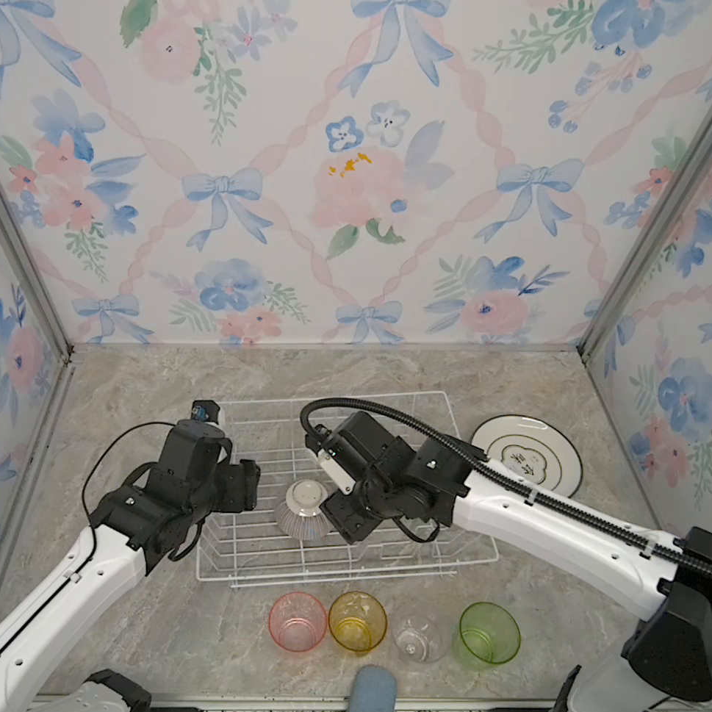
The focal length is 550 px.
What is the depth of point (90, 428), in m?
1.090
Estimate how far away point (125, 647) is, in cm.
83.2
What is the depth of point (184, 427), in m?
0.610
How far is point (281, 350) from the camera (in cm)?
122.7
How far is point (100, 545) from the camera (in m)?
0.518
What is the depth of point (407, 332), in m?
1.248
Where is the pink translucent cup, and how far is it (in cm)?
(297, 621), 85.3 cm
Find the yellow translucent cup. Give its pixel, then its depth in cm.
(357, 619), 84.9 cm
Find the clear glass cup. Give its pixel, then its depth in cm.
(423, 636), 83.4 cm
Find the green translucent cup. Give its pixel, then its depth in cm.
(488, 635), 83.7 cm
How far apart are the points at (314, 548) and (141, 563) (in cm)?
45.0
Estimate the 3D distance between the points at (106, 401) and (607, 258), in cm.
104.6
